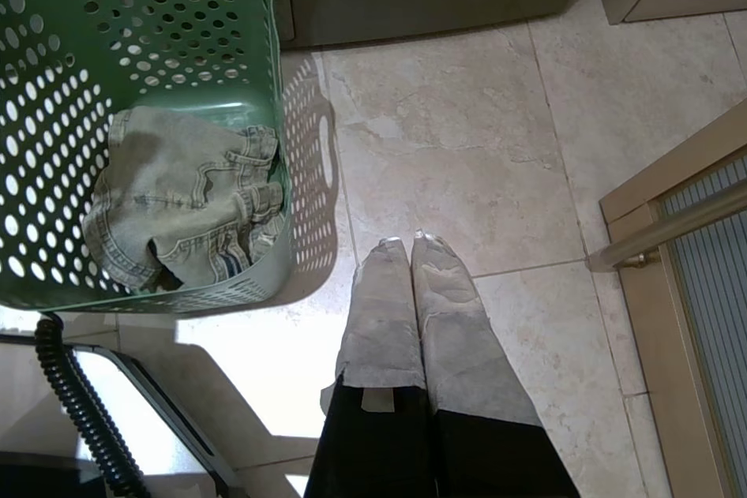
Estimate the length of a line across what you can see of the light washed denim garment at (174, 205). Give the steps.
Real size ≈ 23.0 cm
Endpoints: (94, 191), (282, 224)
Apparent size = sqrt((282 - 94)^2 + (224 - 191)^2) = 191 px
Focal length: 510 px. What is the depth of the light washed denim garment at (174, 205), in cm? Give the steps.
Distance = focal length * real size / apparent size = 510 * 23.0 / 191 = 61.4 cm
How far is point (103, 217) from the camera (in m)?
0.526
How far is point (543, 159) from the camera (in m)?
0.744
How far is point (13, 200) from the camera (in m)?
0.460
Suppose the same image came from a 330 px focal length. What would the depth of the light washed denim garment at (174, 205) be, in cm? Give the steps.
Distance = focal length * real size / apparent size = 330 * 23.0 / 191 = 39.7 cm
